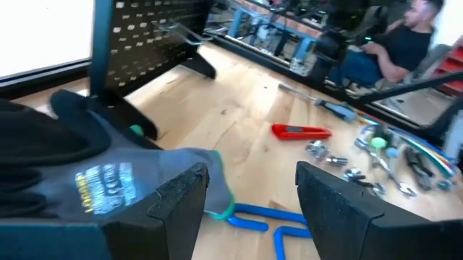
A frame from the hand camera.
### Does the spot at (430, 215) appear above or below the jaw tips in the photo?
below

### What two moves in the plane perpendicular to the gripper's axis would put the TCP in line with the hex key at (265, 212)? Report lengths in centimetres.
right 2.4 centimeters, down 11.3 centimeters

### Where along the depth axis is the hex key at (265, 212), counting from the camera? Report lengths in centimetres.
25.2 centimeters

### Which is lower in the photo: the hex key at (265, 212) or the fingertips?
the hex key at (265, 212)

